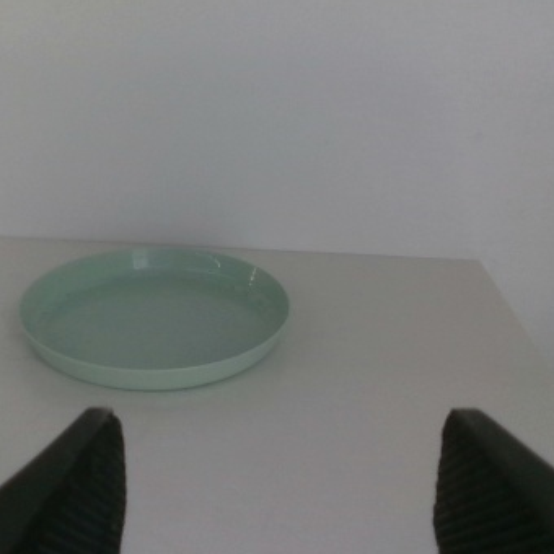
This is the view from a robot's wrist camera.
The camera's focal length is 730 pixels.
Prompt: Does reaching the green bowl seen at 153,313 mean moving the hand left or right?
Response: Left

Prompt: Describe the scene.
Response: A shallow, pale green round dish sits on the left side of a plain, light-coloured surface, with a bare pale wall behind it. Two dark, ridged gripper fingers reach in from the bottom corners. The rest of the surface is empty.

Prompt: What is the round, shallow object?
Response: It looks like a pale green plate or tray with a raised rim.

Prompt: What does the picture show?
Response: A gripper's view of a pale green round dish on an otherwise empty, light-coloured surface against a plain wall.

